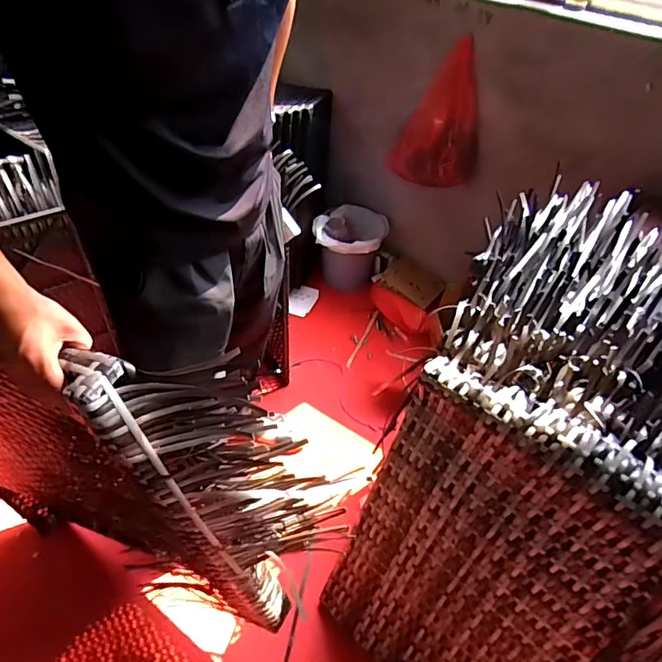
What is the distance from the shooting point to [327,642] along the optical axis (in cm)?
109.8

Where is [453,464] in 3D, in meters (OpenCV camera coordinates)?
(0.204, 0.222, 0.838)

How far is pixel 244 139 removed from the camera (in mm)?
634

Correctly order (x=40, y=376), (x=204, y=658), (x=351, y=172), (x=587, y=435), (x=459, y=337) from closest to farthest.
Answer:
(x=40, y=376) → (x=587, y=435) → (x=459, y=337) → (x=204, y=658) → (x=351, y=172)

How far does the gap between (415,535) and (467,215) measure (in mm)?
1001

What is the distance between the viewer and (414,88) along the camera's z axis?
1537mm

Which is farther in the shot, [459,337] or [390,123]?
[390,123]

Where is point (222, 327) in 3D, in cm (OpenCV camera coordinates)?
(-17.1, -0.6, 79.5)

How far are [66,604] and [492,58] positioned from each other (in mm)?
1721

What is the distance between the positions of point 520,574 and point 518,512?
0.112m

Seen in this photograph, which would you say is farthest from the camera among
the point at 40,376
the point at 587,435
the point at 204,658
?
the point at 204,658

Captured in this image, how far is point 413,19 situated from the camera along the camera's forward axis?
140.8 cm

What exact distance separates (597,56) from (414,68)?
0.498 metres

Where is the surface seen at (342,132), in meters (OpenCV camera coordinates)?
(0.039, -0.690, 1.752)

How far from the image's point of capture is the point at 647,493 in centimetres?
66.1

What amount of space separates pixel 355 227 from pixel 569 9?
902 millimetres

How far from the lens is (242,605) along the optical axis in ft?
2.858

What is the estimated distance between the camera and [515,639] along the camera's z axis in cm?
84.7

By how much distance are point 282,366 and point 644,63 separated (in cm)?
119.9

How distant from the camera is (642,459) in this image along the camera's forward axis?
0.699 metres

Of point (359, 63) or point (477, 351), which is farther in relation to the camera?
point (359, 63)

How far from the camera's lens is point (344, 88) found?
1657 millimetres
